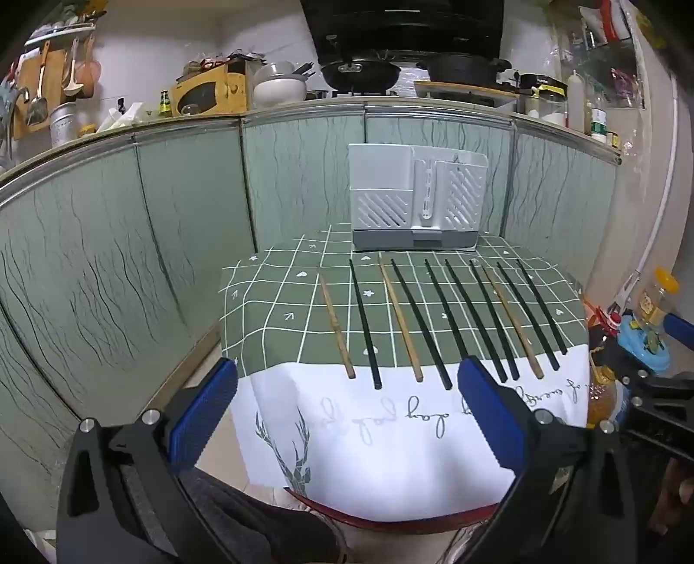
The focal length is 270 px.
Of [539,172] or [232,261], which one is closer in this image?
[539,172]

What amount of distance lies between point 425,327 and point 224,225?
0.788 metres

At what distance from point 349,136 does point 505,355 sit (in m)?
0.732

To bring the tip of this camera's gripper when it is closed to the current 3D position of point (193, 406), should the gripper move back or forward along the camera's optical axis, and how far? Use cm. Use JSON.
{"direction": "back", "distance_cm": 6.0}

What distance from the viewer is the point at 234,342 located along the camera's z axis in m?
0.332

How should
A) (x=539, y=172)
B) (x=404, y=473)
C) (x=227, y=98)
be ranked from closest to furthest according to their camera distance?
(x=404, y=473) → (x=539, y=172) → (x=227, y=98)

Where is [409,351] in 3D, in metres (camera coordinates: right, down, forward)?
(0.065, 0.066, 0.267)

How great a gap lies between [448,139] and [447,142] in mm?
11

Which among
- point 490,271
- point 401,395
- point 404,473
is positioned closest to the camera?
point 404,473

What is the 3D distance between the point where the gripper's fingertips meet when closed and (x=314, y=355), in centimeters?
14.0

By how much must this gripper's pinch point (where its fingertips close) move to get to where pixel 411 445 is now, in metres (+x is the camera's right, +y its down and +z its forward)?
(0.051, 0.088, 0.047)

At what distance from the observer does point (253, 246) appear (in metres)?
1.031

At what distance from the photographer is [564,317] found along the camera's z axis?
0.955 feet

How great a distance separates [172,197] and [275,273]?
0.471 meters

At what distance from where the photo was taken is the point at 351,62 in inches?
27.66

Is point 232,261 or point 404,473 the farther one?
point 232,261

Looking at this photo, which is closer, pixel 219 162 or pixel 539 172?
pixel 539 172

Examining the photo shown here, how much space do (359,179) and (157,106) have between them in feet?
4.030

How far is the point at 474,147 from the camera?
2.088ft

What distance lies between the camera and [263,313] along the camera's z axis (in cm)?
31.9

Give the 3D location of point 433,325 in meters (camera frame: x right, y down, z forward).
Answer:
(0.101, 0.044, 0.299)

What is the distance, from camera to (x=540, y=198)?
629 mm

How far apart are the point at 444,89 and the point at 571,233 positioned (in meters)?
0.674

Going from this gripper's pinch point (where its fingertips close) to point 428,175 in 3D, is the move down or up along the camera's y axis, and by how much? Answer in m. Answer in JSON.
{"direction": "up", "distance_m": 0.218}

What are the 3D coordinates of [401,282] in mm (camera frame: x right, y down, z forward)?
(78, -7, 373)

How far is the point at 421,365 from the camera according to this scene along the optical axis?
0.819 ft

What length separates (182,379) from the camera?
2.259 ft
